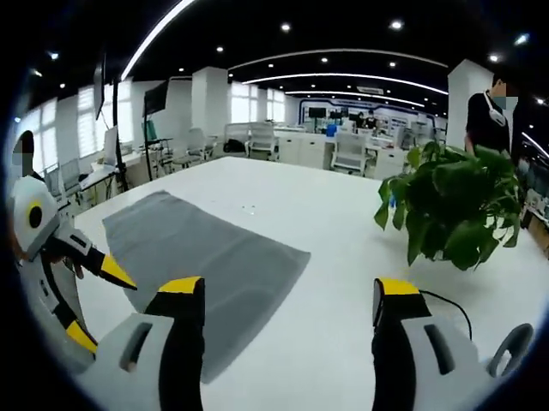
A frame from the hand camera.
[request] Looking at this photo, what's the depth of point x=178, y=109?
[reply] 3939 mm or so.
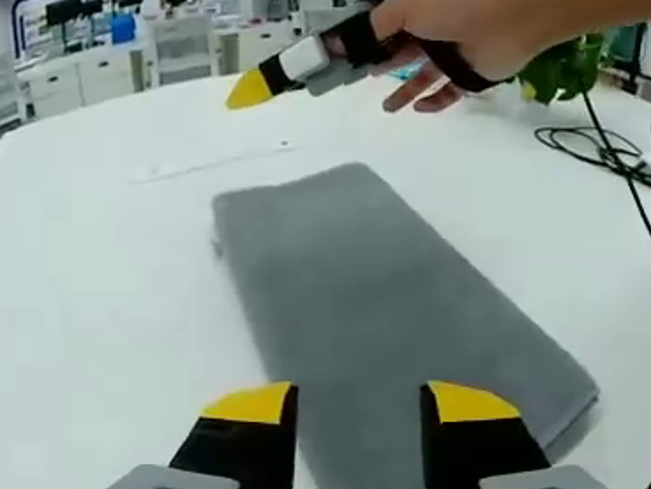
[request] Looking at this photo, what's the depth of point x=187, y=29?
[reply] 2212 mm or so.
